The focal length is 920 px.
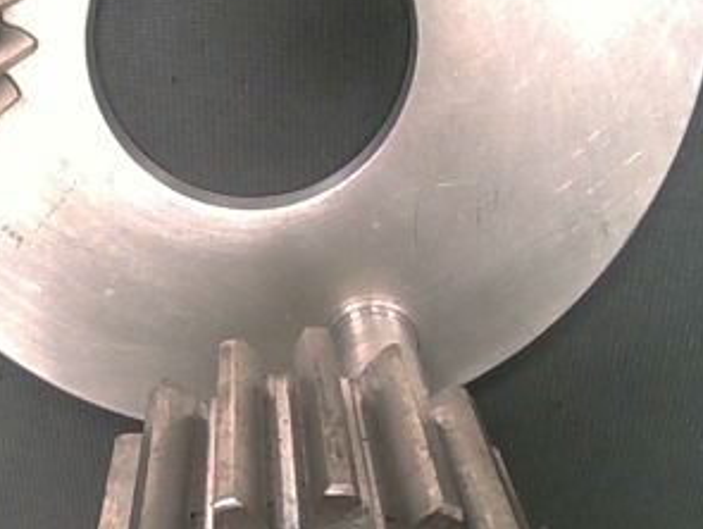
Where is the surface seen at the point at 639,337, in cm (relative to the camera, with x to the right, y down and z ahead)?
(5.1, 1.3, 17.1)

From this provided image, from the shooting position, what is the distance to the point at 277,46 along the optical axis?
14.7 centimetres

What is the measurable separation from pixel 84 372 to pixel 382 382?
88 millimetres

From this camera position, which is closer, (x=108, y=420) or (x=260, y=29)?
(x=260, y=29)

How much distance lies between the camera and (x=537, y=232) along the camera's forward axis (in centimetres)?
15.5

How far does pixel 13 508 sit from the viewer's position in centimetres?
17.7

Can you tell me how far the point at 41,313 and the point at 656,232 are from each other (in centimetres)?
10.6

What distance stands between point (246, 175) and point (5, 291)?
0.046m

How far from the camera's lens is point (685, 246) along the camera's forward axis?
0.540ft

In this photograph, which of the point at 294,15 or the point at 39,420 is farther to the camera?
the point at 39,420

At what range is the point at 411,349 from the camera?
155 mm

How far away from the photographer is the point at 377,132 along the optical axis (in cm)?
15.3

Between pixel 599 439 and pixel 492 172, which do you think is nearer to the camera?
pixel 492 172

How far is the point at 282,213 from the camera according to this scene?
0.152 m

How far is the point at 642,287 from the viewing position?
16.7 cm

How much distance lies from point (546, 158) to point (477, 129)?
1.2 cm

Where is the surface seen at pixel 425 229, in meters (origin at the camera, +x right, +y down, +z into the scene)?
(0.012, -0.005, 0.154)
